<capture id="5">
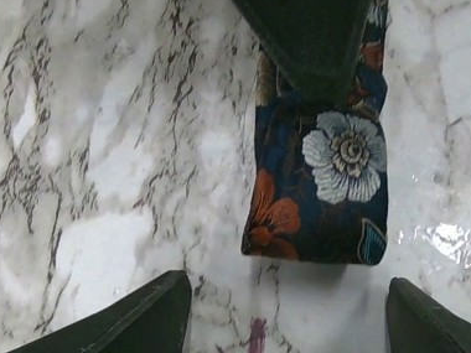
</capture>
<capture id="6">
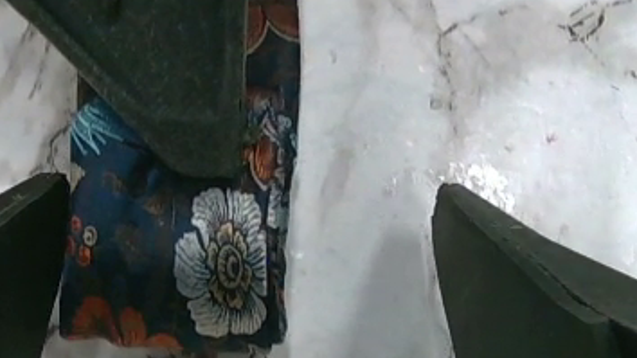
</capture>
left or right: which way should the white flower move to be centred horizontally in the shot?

Right.

